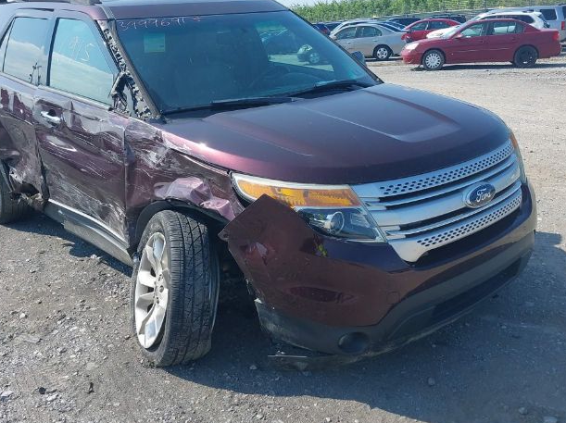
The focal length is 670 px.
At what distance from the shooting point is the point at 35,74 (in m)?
4.93

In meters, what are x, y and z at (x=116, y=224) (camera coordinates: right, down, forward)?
(-1.02, 0.08, 4.11)

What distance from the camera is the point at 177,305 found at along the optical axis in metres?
3.38

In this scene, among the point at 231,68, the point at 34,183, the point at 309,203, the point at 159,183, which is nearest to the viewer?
the point at 309,203

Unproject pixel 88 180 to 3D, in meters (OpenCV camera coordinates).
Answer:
(-1.24, -0.19, 4.27)

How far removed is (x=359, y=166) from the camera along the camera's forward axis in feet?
10.2

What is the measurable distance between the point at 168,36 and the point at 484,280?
7.92 ft

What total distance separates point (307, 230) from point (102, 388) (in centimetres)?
146

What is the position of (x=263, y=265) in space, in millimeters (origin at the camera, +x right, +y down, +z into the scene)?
(-90, 247, 3103)

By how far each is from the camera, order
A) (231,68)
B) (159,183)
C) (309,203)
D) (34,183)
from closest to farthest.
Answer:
(309,203) → (159,183) → (231,68) → (34,183)

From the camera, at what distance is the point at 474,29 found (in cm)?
2115

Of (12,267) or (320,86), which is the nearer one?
(320,86)

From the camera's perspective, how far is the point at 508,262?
11.6 feet

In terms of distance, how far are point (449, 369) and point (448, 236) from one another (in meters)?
0.80

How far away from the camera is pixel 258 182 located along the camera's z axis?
3.12m

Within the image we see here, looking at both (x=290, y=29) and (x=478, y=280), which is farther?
(x=290, y=29)

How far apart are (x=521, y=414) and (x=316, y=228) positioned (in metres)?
1.31

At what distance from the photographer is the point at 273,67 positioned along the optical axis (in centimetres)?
444

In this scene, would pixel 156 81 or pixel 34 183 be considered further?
pixel 34 183

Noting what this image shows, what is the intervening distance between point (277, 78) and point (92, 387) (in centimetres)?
218

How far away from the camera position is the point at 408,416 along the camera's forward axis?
322 cm

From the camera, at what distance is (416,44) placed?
21.5 metres

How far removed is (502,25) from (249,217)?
19956mm
